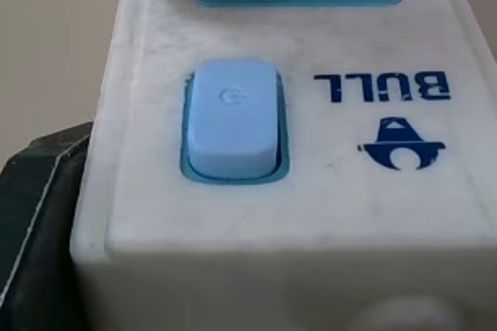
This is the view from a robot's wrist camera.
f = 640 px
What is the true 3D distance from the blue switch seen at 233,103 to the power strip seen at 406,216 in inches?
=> 1 in
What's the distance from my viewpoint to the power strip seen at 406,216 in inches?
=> 3 in
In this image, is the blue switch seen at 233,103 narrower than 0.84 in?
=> yep
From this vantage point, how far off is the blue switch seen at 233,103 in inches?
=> 3 in
